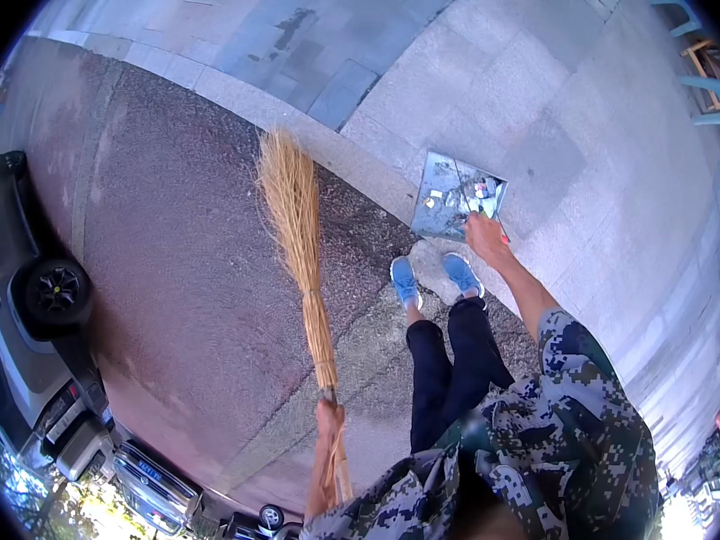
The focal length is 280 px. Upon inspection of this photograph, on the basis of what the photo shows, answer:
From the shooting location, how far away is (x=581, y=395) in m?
0.209

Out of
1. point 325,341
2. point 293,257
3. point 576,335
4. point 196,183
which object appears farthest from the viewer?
point 196,183

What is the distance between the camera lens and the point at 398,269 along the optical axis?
1.148 m

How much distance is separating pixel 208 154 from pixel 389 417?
1.760 meters

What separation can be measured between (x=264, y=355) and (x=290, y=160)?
44.00 inches

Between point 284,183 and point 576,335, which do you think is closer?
point 576,335

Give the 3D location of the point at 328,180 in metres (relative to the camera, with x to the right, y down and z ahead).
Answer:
(-0.129, -0.364, 1.073)

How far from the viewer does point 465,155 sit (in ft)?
3.110

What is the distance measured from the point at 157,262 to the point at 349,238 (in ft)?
3.884

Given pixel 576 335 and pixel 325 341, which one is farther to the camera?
pixel 325 341

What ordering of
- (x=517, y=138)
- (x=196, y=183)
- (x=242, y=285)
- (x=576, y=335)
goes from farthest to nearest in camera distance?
(x=242, y=285) > (x=196, y=183) > (x=517, y=138) > (x=576, y=335)

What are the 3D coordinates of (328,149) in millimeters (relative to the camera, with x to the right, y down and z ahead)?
(-126, -481, 1024)

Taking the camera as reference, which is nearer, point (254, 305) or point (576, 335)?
point (576, 335)

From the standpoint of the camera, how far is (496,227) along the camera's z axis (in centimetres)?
51.3

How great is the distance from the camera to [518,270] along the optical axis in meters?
0.427

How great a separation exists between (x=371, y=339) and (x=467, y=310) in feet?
2.003

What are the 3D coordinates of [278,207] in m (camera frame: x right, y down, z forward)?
(-0.248, -0.192, 0.807)

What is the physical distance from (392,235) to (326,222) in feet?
0.913

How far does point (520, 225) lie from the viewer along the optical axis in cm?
101.9

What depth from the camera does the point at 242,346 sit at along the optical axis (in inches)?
57.84

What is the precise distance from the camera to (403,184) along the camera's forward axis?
104.8cm

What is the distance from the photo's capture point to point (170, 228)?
1.231 meters

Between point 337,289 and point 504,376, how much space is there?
853 mm
